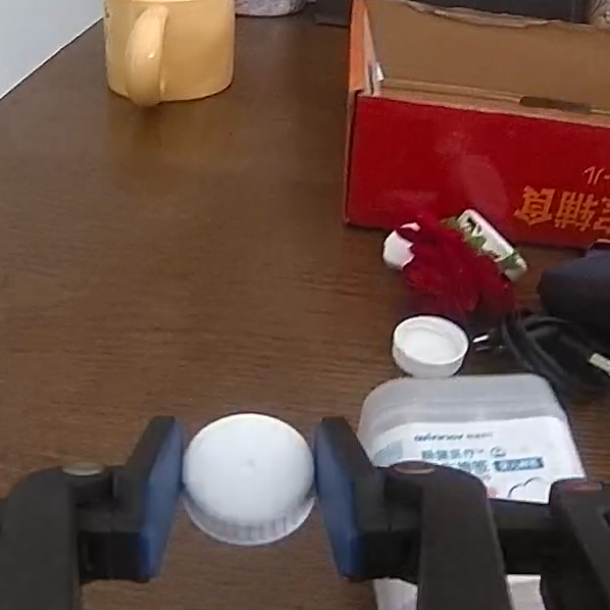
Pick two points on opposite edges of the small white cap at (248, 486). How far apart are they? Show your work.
True size ~ 2.2 cm
Edges: (248, 413), (248, 544)
Size in pixels = 544 - 413 = 131 px
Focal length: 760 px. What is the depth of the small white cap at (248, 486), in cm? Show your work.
Depth = focal length * true size / size in pixels = 760 * 2.2 / 131 = 12.8 cm
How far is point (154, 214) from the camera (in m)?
0.40
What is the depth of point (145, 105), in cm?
50.0
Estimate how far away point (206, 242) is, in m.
0.38
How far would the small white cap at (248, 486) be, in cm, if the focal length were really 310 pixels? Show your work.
Depth = focal length * true size / size in pixels = 310 * 2.2 / 131 = 5.2 cm
